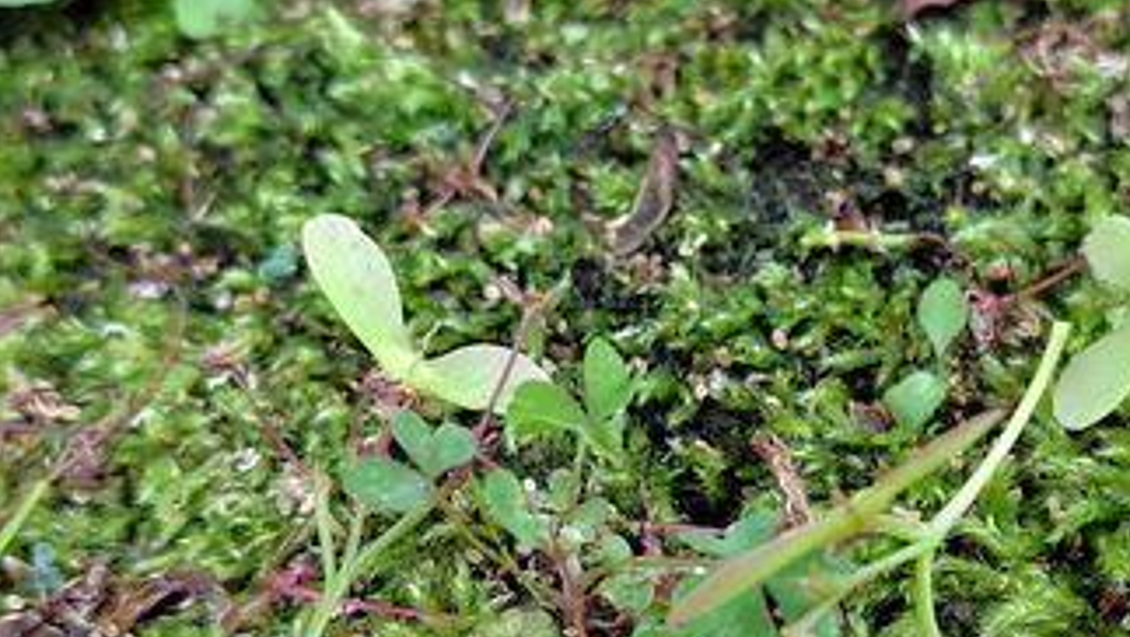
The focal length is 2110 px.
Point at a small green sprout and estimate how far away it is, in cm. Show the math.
Location: (390, 330)
Opposite edges: (302, 236), (509, 407)
Span in pixels = √((509 - 302)² + (407 - 236)²) = 268 px
True span ≈ 2.7 cm
Distance = focal length · true span / span in pixels = 2110 · 2.7 / 268 = 21.3 cm
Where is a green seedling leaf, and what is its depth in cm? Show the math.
Location: (827, 526)
Opposite edges: (669, 621), (1002, 418)
Span in pixels = √((1002 - 669)² + (621 - 418)²) = 390 px
True span ≈ 3.4 cm
Distance = focal length · true span / span in pixels = 2110 · 3.4 / 390 = 18.4 cm
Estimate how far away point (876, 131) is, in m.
0.240
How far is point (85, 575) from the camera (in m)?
0.219
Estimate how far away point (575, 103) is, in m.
0.244
